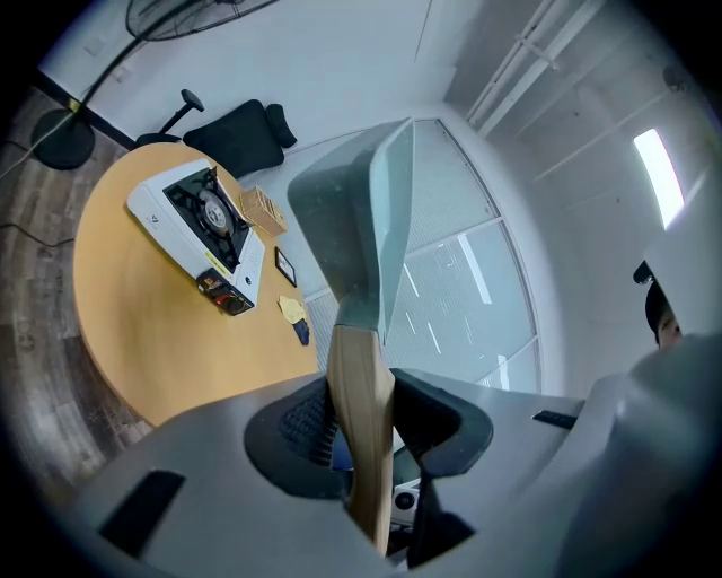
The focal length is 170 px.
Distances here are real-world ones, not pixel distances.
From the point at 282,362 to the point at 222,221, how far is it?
1.442 feet

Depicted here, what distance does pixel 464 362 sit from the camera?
1.045 meters

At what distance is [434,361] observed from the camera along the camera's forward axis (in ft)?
3.390

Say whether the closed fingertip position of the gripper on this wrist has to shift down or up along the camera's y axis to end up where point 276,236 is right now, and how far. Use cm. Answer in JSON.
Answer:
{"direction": "up", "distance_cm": 34.1}

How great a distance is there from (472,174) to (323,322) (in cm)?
161.2

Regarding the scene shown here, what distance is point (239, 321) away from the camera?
38.0 centimetres

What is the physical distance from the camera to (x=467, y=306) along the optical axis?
106.3 centimetres

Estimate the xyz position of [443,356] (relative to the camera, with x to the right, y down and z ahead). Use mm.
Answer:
(549, 463, 1039)

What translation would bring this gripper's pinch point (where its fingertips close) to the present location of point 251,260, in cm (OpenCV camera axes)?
(-29.7, -12.4, 28.7)

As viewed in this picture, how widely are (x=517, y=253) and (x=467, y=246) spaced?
0.493 m

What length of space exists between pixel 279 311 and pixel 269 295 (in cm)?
7.6

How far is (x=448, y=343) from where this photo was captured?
104.5 centimetres

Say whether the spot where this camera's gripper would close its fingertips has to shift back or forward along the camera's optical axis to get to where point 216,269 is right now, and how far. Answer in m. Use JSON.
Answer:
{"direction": "forward", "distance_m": 0.152}

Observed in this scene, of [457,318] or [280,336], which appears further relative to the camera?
[457,318]

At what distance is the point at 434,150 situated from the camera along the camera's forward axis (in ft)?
3.590

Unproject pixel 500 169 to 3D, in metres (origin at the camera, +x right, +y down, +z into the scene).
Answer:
(1.242, -1.059, 1.101)

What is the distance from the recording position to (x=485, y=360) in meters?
1.055

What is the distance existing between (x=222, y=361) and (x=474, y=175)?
1810 mm

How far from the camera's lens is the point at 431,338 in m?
1.040

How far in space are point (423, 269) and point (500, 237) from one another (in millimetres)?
740

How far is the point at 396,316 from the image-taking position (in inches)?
40.77

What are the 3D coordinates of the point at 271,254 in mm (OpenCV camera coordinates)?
(-437, -158, 758)

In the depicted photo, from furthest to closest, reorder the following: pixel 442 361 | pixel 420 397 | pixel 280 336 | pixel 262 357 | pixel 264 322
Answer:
pixel 442 361 → pixel 280 336 → pixel 264 322 → pixel 262 357 → pixel 420 397

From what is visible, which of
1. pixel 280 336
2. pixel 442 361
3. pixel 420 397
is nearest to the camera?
pixel 420 397

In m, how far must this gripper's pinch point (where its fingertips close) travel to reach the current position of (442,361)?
1.161

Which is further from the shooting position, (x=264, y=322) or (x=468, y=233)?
(x=468, y=233)

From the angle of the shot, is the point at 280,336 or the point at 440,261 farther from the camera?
the point at 440,261
